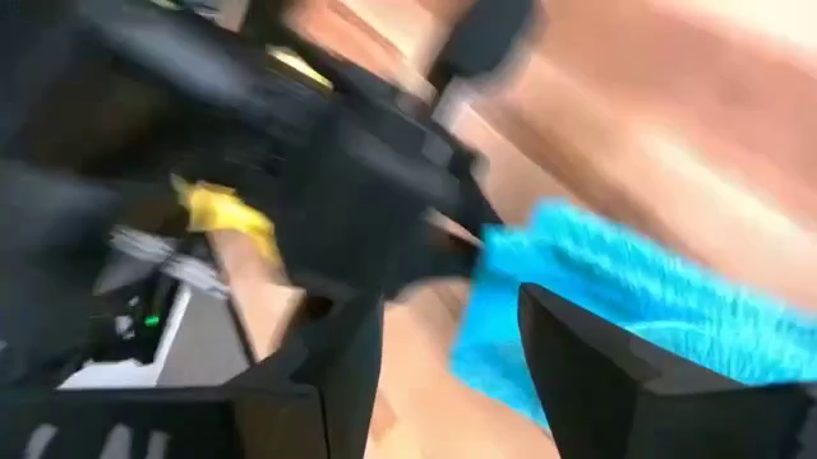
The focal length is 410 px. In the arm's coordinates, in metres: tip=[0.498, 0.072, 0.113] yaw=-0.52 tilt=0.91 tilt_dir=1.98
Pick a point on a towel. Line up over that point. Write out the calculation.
Towel: pixel (613, 306)
Where the gripper would land: (604, 297)
Gap right in the picture ≈ 0.002 m
Gap up in the picture ≈ -0.005 m
Picture right, in the arm's axes = (cos(yaw), sin(yaw)) = (cos(-0.52), sin(-0.52)) = (0.868, -0.497)
Picture up, in the arm's axes = (-sin(yaw), cos(yaw)) = (0.497, 0.868)
Move = gap right · picture right + gap up · picture up = 0.002 · (0.868, -0.497) + (-0.005) · (0.497, 0.868) = (-0.001, -0.005) m
Target = tip + move = (0.498, 0.072) + (-0.001, -0.005) = (0.497, 0.067) m
Distance to move = √((-0.001)² + (-0.005)²) = 0.005 m
Lined up to begin with (within 0.02 m)? 0.005 < 0.02, so yes
